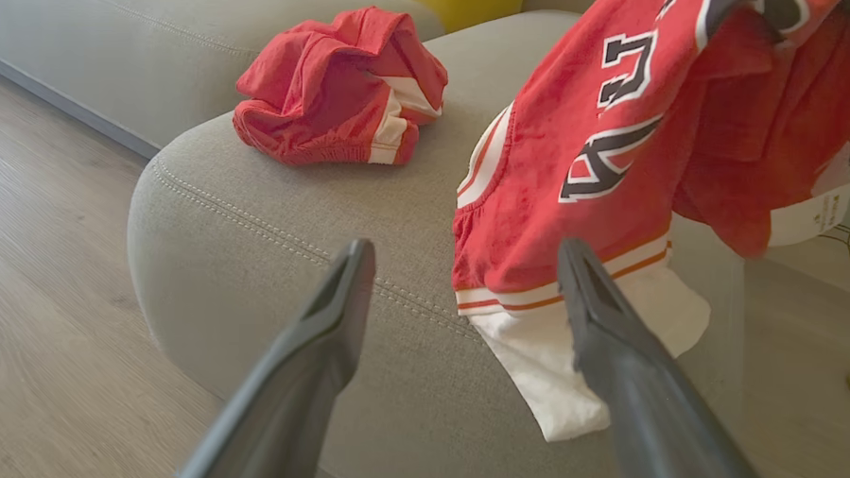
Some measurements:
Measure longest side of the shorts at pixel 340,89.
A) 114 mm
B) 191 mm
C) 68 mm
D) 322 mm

B

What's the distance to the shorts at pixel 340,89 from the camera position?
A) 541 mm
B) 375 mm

B

